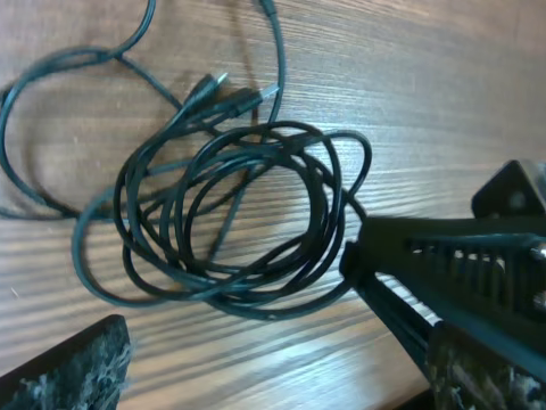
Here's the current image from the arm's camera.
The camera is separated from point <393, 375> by 13.5 inches.
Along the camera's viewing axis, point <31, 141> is 7.0 inches out.
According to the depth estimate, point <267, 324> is 10.3 inches from the camera.
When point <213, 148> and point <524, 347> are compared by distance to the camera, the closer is point <524, 347>.
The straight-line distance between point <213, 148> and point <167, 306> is 3.9 inches.
